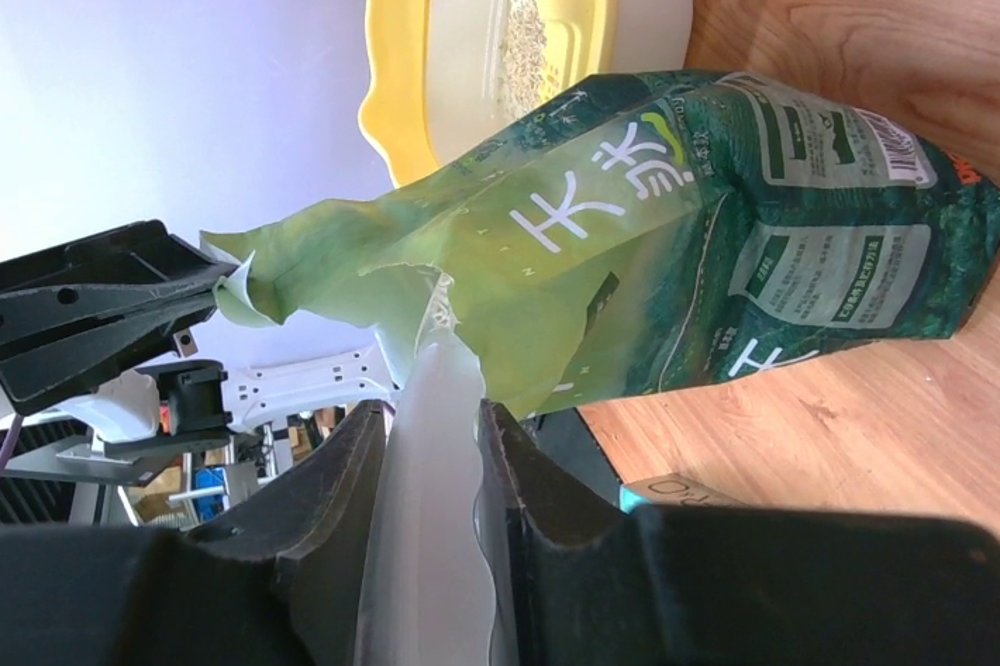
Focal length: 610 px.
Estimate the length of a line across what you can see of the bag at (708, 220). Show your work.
Real size: about 31.1 cm
Edges: (219, 304), (977, 174)
Size in the image = sqrt((977 - 219)^2 + (304 - 174)^2) = 769 px
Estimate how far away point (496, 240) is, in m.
0.200
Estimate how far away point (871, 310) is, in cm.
24.4
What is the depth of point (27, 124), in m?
0.726
